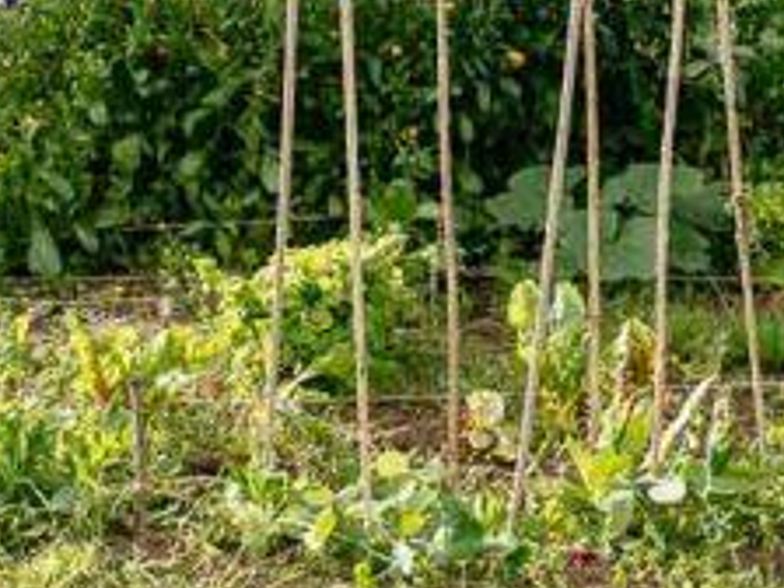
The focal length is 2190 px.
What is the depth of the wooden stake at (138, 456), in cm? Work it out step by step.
Opposite edges: (135, 377), (143, 509)
Physical span ≈ 21.7 cm
Apparent span = √((143 − 135)² + (509 − 377)²) = 132 px
Distance = focal length × physical span / apparent span = 2190 × 21.7 / 132 = 360.0 cm
